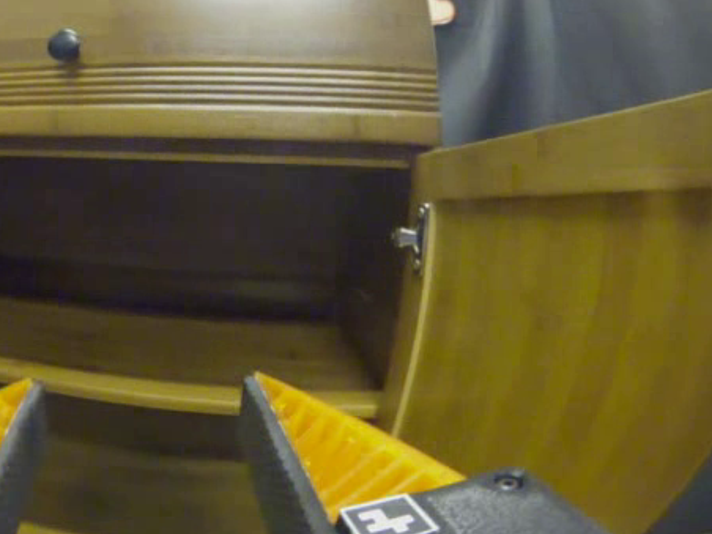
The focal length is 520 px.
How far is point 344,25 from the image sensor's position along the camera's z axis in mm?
332

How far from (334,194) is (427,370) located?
1.274ft

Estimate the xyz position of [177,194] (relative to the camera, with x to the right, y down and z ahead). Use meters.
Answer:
(-0.235, -0.108, 0.630)

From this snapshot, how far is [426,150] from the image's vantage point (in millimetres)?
361

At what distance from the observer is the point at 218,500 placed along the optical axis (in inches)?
26.95

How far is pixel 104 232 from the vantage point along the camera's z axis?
2.006 feet

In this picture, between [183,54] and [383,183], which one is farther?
[383,183]

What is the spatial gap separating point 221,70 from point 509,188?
20.8 centimetres

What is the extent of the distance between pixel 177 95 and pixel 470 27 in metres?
0.95

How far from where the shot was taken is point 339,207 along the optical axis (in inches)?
27.00

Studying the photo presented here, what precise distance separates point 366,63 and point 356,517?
329mm

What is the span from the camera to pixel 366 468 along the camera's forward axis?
0.11 m

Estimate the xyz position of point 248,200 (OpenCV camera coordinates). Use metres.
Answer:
(-0.143, -0.099, 0.654)

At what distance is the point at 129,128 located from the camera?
0.975 feet

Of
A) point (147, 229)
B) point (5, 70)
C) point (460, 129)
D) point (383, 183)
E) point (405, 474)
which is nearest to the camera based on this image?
point (405, 474)

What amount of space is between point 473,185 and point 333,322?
405mm

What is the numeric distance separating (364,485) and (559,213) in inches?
6.87

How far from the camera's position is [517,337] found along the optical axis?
26.0cm

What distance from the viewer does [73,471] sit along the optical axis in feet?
2.13

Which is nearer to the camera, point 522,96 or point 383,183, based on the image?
point 383,183

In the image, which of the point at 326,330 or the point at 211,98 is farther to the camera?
the point at 326,330

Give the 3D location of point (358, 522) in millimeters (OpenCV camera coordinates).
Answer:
(6, 51, 81)

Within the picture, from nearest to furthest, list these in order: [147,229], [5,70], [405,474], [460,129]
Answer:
[405,474], [5,70], [147,229], [460,129]
